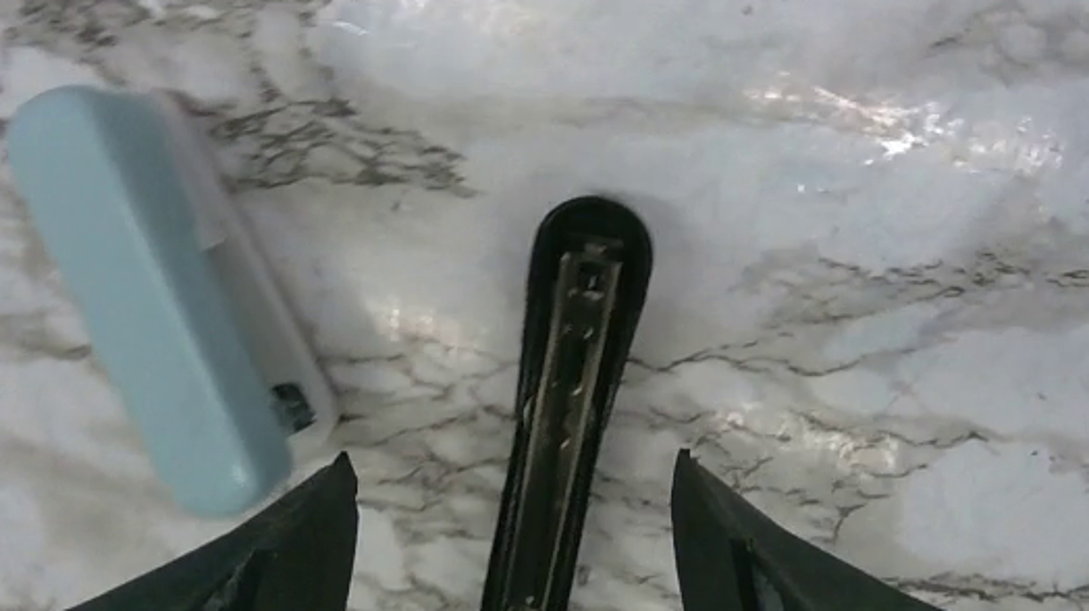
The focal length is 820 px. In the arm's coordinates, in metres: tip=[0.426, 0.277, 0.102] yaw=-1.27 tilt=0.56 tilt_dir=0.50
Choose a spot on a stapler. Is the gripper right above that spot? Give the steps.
Stapler: pixel (200, 346)
Where the gripper would land: (546, 386)
Offset right in the picture ≈ -0.077 m
Offset up in the picture ≈ 0.013 m
Picture right, in the arm's axes = (cos(yaw), sin(yaw)) = (cos(-1.27), sin(-1.27)) = (0.296, -0.955)
Picture up, in the arm's axes = (-sin(yaw), cos(yaw)) = (0.955, 0.296)
Move = offset right * picture right + offset up * picture up = -0.077 * (0.296, -0.955) + 0.013 * (0.955, 0.296) = (-0.010, 0.077) m
Goal = tip + move = (0.426, 0.277) + (-0.010, 0.077) = (0.416, 0.354) m
Length of the move = sqrt((-0.010)^2 + 0.077^2) = 0.078 m
Lined up (within 0.02 m)? 0.078 >= 0.02, so no
